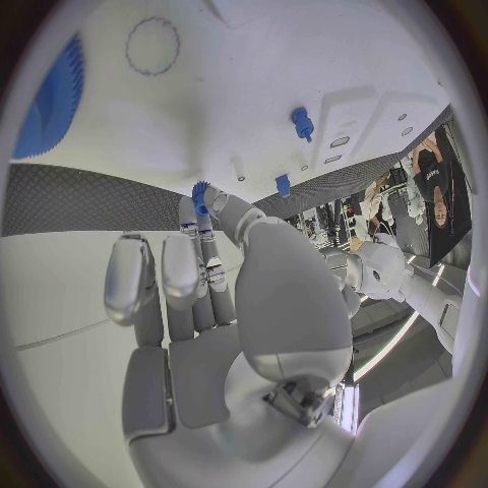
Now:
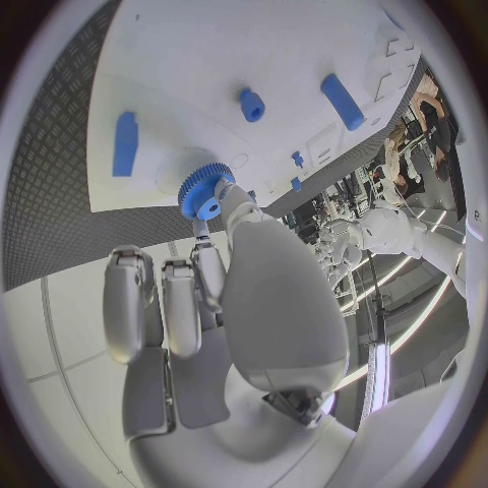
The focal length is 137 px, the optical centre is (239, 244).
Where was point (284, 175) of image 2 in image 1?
[268, 159]
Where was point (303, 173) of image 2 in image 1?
[296, 171]
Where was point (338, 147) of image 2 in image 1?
[353, 148]
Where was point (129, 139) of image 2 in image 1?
moved
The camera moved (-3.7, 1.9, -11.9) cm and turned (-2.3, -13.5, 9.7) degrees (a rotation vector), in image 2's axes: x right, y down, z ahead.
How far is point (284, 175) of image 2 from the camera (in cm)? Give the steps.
In image 1: (268, 159)
Lens distortion: too large to triangulate
Depth by eye ~ 25.0 cm
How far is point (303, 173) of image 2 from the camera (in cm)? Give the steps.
In image 1: (296, 171)
Lens distortion: too large to triangulate
Depth by eye ~ 27.3 cm
